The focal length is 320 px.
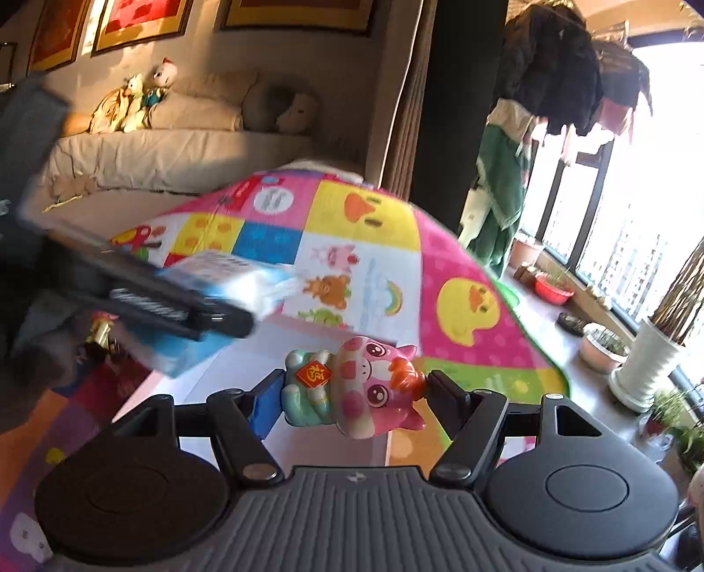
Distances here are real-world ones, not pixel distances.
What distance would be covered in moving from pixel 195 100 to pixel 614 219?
278.6 cm

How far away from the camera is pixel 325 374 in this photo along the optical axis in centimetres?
12.3

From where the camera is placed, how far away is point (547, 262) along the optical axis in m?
2.456

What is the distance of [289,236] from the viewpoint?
20.19 inches

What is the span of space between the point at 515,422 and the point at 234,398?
0.083m

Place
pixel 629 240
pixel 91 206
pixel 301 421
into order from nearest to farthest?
pixel 301 421
pixel 91 206
pixel 629 240

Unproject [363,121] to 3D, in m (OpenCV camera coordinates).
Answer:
(0.029, -0.719, 1.198)

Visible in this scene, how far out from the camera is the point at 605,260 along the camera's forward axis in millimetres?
1986

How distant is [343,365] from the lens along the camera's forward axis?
0.124 metres

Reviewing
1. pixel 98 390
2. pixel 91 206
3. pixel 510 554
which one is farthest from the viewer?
pixel 91 206

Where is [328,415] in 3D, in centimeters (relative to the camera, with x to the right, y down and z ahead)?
(-1.1, 4.4, 11.8)

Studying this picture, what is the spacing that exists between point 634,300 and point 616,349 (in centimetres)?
55.3

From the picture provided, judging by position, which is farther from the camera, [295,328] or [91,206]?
[91,206]

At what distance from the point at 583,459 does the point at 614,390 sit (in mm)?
1677

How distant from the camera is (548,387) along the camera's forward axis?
42.0cm

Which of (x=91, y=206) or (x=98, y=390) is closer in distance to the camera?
(x=98, y=390)

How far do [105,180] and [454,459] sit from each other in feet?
5.638

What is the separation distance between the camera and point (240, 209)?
0.523 meters

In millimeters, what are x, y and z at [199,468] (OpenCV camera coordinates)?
(-31, 34, 53)

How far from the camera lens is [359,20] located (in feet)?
3.336

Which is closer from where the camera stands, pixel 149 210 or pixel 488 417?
pixel 488 417

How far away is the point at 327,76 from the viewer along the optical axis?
3.744ft

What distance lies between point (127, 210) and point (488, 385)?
1184 millimetres
